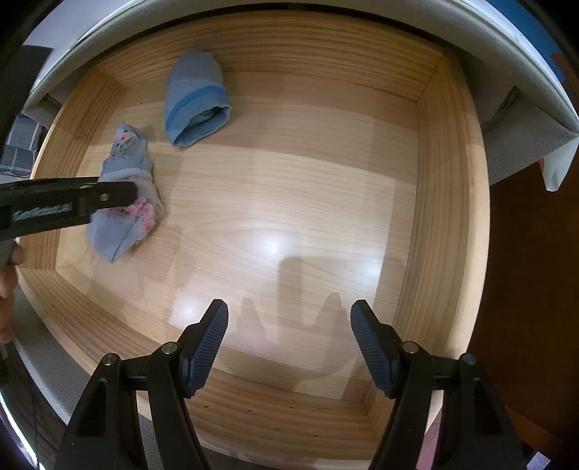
What's the distance from my viewpoint to pixel (127,226)? -> 15.7 cm
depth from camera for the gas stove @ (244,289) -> not in view
Find which of the open pale pine drawer @ (449,203) and pixel (324,147) lies farther from the camera. -> pixel (324,147)
